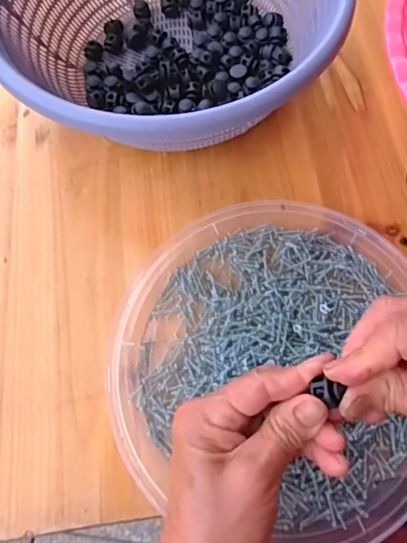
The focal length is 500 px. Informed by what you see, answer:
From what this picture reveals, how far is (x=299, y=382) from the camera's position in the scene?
268 millimetres

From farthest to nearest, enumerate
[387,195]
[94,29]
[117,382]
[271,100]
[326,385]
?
[94,29], [387,195], [117,382], [271,100], [326,385]

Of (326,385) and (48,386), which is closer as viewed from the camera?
(326,385)

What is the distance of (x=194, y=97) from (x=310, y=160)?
118 mm

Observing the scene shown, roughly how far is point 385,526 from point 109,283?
249 mm

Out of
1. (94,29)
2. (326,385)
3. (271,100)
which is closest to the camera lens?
(326,385)

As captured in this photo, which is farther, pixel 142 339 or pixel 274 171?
pixel 274 171

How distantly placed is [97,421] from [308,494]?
14.9cm

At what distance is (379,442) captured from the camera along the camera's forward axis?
13.63 inches

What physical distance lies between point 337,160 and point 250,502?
0.281 m

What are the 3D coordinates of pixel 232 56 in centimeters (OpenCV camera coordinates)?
(2.6, -20.1, 44.5)

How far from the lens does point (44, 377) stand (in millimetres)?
383

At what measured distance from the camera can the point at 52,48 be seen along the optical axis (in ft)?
1.456

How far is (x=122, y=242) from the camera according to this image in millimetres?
414

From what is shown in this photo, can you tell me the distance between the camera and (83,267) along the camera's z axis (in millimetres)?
408

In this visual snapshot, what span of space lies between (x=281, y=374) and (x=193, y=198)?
198 mm

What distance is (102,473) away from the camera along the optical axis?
361 millimetres

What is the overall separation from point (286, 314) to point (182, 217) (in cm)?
11.9

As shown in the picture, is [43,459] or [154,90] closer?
[43,459]

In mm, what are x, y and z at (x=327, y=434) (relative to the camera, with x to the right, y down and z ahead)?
(64, 82, 267)

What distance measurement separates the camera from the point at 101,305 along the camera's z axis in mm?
398

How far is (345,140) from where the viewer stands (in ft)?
1.397

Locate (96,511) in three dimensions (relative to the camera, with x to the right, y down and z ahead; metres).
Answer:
(-0.068, 0.153, 0.355)
